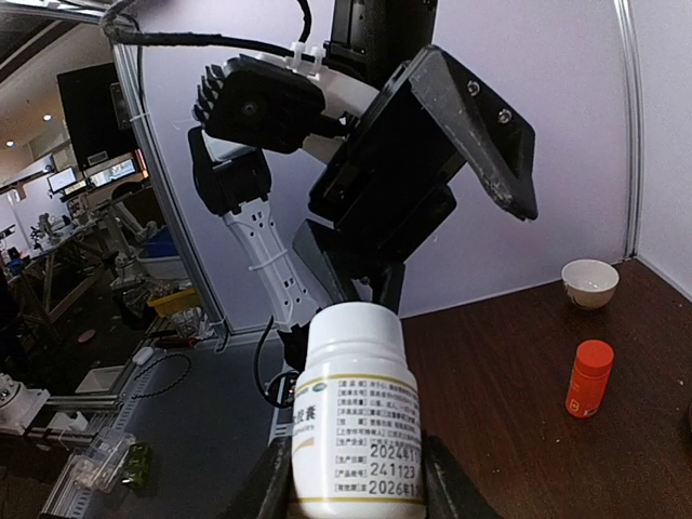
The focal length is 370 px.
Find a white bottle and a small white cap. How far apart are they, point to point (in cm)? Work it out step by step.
White bottle: at (357, 415), depth ≈ 7.4 cm
Small white cap: at (369, 323), depth ≈ 9.4 cm
Difference across the image ≈ 1.7 cm
Depth difference = 9.4 - 7.4 = 2.0 cm
Distance = √(difference across the image² + depth difference²) = √(1.7² + 2.0²) = 2.6 cm
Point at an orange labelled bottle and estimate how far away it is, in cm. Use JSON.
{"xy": [591, 368], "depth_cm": 37.1}
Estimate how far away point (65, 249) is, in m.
3.20
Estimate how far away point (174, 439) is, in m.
0.55
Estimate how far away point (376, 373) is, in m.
0.08
